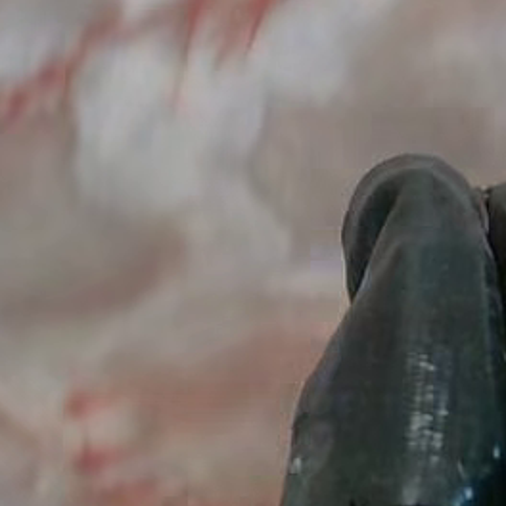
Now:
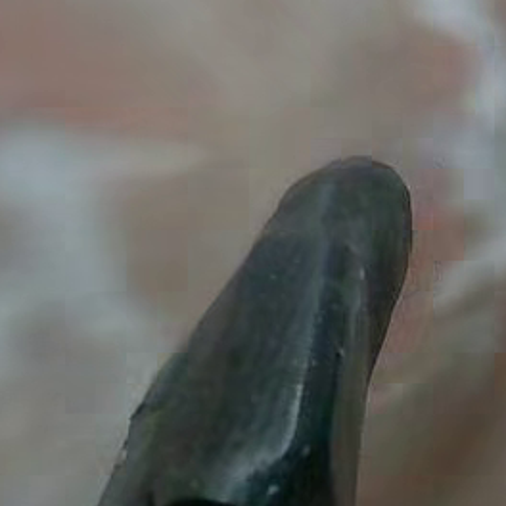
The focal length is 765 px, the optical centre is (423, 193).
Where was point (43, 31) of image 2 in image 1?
out of view
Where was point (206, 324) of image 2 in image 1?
on the gripper
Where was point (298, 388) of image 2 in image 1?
on the gripper
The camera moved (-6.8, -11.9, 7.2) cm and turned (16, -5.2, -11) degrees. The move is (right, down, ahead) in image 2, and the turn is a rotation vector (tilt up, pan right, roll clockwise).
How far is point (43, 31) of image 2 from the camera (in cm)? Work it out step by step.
In image 1: out of view, so can't triangulate
Depth: about 9.9 cm
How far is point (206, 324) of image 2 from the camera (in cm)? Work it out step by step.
In image 1: it moves with the camera, so can't triangulate
Depth: about 6.7 cm
